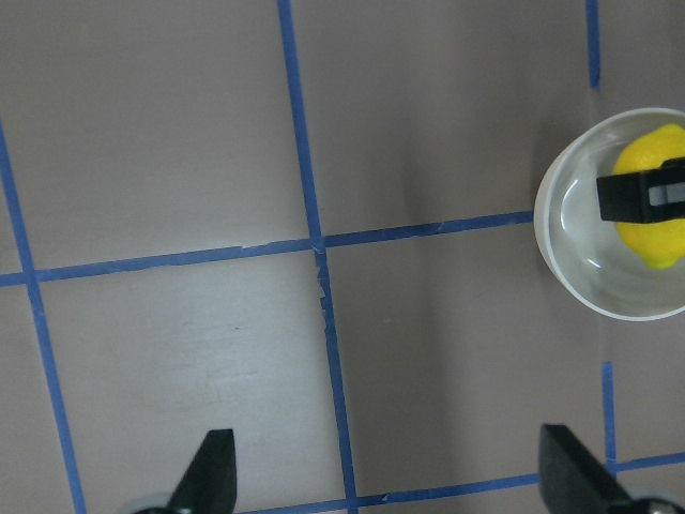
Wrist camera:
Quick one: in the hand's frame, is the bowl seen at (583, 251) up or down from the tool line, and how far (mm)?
The gripper's vertical error to the bowl seen at (583, 251), expressed in its own frame, is 34 mm up.
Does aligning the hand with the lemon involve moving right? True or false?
True.
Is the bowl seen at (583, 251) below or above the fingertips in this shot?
The bowl seen at (583, 251) appears above the fingertips in the shot.
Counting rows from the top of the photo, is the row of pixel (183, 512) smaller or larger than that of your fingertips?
The row number is larger for pixel (183, 512).
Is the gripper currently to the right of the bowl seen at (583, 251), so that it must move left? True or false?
False.
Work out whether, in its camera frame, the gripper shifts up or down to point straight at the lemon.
From the wrist cam's viewpoint, getting the tool on the lemon means going up.
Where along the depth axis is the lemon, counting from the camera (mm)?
The scene depth at the lemon is 351 mm.
